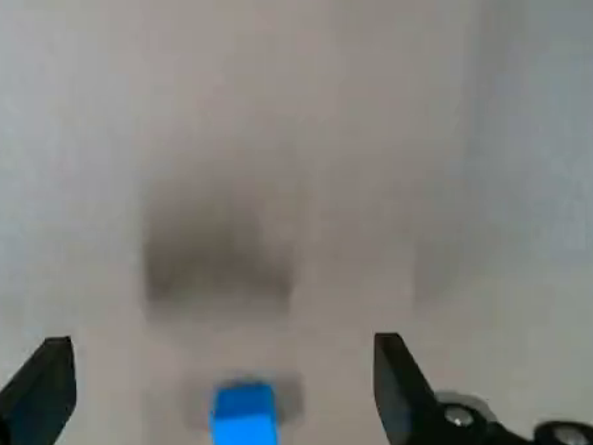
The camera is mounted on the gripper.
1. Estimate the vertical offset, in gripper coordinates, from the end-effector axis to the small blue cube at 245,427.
Down by 1.5 inches.
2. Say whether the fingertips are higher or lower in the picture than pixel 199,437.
Higher.
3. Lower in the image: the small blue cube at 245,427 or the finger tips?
The small blue cube at 245,427.
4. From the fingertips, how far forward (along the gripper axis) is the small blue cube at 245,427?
0.6 inches.
